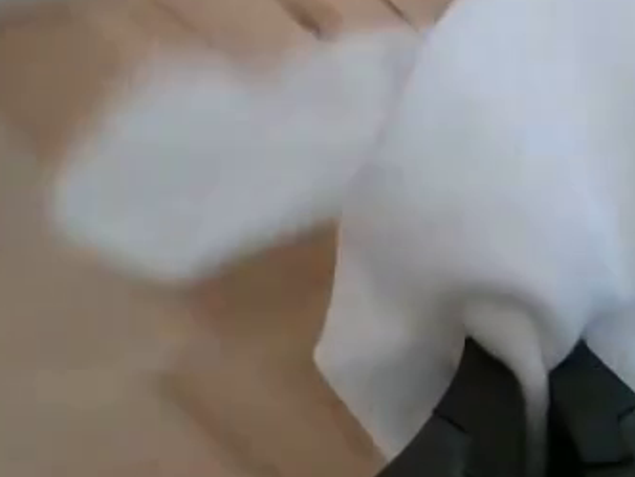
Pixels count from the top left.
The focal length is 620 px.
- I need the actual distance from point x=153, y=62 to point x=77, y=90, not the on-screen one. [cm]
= 2.2
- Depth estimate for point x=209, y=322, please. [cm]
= 17.6
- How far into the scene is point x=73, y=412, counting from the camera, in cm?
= 17.5
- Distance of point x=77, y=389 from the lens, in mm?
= 176
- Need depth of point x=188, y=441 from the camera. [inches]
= 6.8
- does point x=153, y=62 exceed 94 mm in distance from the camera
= Yes.
